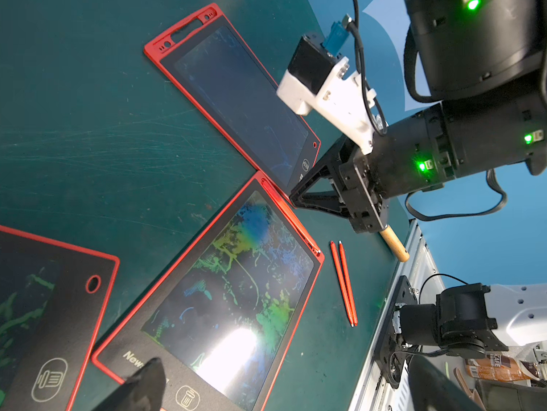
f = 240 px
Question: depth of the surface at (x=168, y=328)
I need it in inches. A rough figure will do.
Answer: Roughly 7 inches from the viewpoint.

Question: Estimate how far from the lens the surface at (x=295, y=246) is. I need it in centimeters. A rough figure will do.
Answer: The surface at (x=295, y=246) sits about 30 centimeters away.

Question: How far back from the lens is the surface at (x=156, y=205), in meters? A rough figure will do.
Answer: Its depth is about 0.21 meters.

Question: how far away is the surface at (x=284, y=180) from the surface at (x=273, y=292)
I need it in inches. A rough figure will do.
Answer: Estimated: 5 inches.

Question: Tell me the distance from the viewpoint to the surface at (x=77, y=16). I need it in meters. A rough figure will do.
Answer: 0.21 meters from the camera.

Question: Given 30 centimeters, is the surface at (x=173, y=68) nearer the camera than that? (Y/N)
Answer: Y

